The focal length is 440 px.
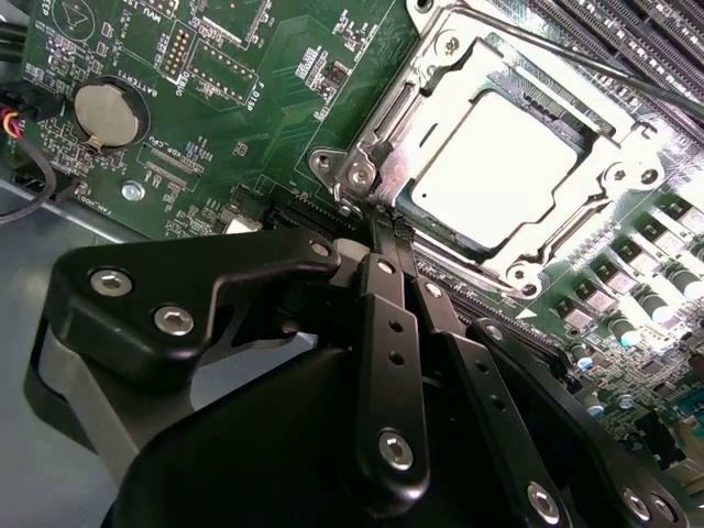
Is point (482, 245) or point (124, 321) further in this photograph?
point (482, 245)

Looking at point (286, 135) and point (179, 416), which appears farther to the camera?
point (286, 135)

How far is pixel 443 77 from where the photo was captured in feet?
0.409

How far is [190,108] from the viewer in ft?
0.460

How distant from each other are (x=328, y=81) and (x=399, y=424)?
105 mm

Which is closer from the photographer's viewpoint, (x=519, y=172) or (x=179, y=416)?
(x=179, y=416)

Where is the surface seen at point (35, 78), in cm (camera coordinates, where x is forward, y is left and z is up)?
(13.8, 10.1, 5.9)

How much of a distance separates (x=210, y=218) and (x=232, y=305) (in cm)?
7.9

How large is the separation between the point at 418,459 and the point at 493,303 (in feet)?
0.399

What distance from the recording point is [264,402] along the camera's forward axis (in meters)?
0.071

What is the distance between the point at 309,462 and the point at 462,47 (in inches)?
4.48

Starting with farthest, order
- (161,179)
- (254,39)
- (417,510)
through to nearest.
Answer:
(161,179)
(254,39)
(417,510)

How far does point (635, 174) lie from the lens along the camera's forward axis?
0.140 m

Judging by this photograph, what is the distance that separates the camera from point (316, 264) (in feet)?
0.346

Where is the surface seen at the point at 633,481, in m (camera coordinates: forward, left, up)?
(0.082, -0.054, -0.042)

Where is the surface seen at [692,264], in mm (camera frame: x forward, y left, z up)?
(162, -129, -1)

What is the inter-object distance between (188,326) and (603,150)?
0.131 meters

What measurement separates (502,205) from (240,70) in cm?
9.4

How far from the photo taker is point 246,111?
0.459ft

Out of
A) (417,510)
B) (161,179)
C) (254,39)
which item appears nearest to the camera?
(417,510)

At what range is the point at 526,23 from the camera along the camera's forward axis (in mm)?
122

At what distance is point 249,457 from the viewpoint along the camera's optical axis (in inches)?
2.41

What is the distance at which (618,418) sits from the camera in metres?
0.209
